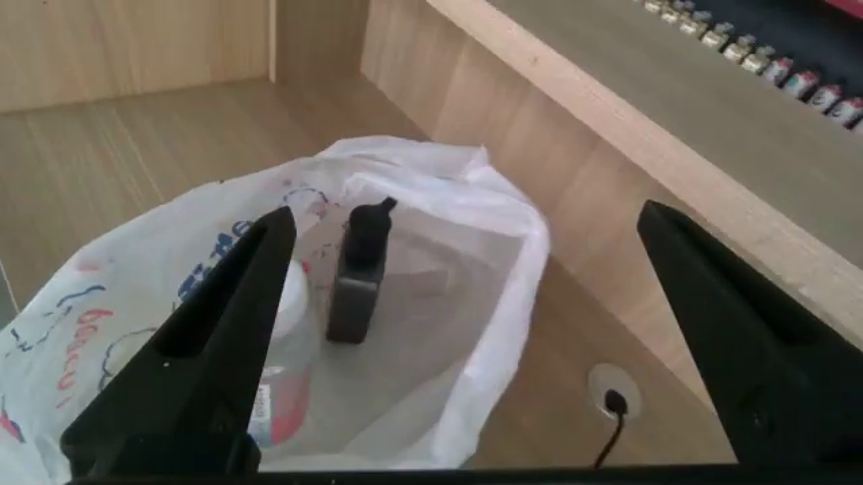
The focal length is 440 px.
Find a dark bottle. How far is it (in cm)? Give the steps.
Pixel: (358, 276)
Opposite edges: (337, 265), (383, 273)
Apparent size = sqrt((383 - 337)^2 + (273 - 265)^2) = 47 px
Real size: about 3.5 cm
Depth = focal length * real size / apparent size = 440 * 3.5 / 47 = 32.8 cm
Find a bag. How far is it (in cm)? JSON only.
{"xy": [472, 216], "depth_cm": 33.4}
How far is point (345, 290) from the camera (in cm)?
33.1
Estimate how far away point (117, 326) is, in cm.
21.1
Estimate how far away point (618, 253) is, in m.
0.465
